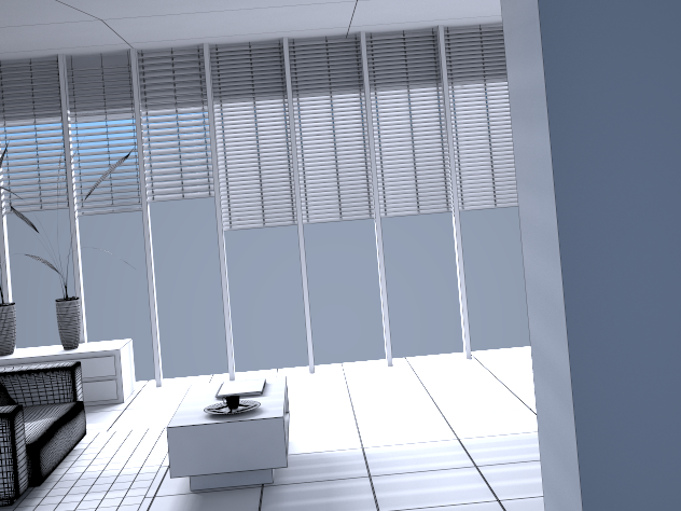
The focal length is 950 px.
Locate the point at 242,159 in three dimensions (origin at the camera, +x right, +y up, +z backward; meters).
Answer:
(-0.89, 0.89, -8.66)

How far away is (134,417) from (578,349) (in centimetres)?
555

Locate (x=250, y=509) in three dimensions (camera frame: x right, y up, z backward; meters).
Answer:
(-0.47, -1.31, -5.07)

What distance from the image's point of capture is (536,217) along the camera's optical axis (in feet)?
7.46

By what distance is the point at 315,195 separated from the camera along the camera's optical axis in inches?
343

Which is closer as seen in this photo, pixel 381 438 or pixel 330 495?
pixel 330 495

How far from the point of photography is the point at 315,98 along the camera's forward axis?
8666 millimetres

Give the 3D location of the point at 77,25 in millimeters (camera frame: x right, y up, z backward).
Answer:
(-2035, 1774, -7198)

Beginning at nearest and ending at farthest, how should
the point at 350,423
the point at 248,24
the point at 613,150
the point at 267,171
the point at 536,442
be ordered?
the point at 613,150 < the point at 536,442 < the point at 350,423 < the point at 248,24 < the point at 267,171

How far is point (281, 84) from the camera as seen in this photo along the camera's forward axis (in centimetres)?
864

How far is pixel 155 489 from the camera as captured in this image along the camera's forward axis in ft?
18.2

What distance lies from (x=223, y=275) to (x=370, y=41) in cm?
253

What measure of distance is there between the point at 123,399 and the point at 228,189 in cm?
206

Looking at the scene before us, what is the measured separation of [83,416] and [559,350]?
5056 millimetres

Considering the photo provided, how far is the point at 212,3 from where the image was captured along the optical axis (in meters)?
6.81

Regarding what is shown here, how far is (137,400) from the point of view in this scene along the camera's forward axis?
8.13 m

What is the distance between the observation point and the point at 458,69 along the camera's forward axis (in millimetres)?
8716

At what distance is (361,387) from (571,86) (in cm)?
568

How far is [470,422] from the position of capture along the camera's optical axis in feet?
21.3

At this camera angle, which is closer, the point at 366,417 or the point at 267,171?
the point at 366,417

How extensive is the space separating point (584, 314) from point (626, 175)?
376 mm

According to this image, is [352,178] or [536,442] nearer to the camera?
[536,442]

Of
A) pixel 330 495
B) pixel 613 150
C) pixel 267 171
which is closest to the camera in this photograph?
pixel 613 150
